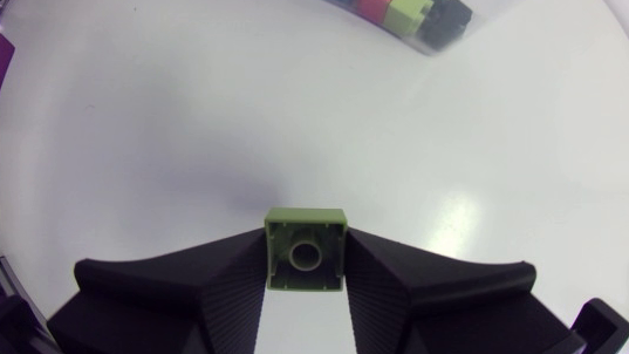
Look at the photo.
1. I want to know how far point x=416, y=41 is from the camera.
about 16.0cm
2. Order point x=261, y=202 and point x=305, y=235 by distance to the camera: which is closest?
point x=305, y=235
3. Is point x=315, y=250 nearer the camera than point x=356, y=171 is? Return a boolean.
true
